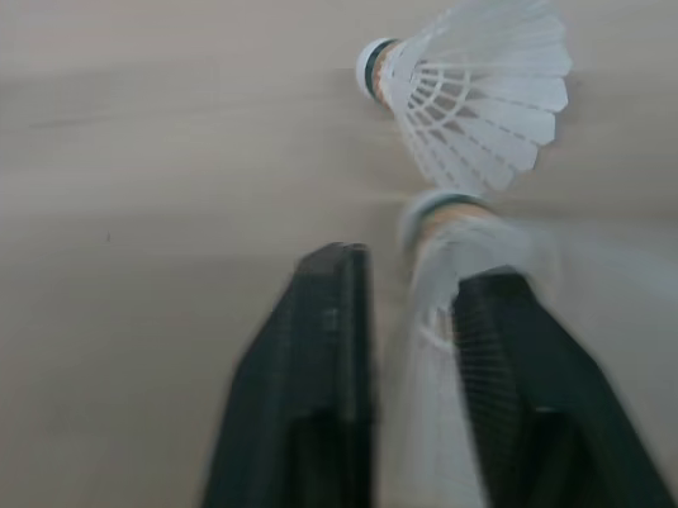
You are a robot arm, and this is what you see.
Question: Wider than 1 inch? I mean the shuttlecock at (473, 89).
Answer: yes

